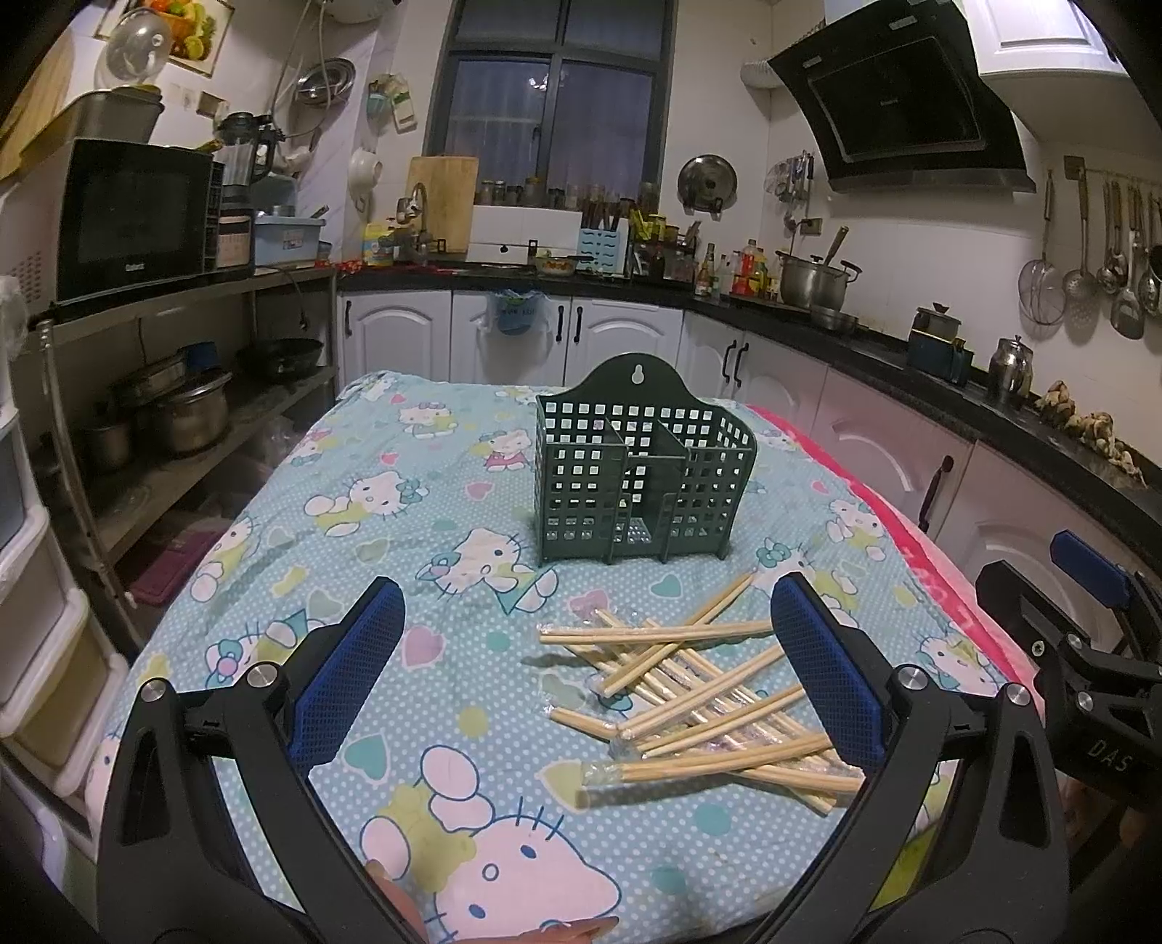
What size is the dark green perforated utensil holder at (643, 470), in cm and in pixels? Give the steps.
Real span ≈ 17.3 cm
Opposite edges: (645, 555), (647, 354)
Span in pixels = √((647 - 645)² + (555 - 354)²) = 201 px
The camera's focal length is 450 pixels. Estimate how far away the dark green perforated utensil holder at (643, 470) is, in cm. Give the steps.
Distance = focal length × real span / span in pixels = 450 × 17.3 / 201 = 38.7 cm
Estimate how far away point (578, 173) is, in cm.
181.0
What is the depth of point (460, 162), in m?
1.612
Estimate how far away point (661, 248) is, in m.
1.821
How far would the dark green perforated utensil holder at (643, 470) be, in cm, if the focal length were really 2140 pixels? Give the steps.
Distance = focal length × real span / span in pixels = 2140 × 17.3 / 201 = 184.2 cm
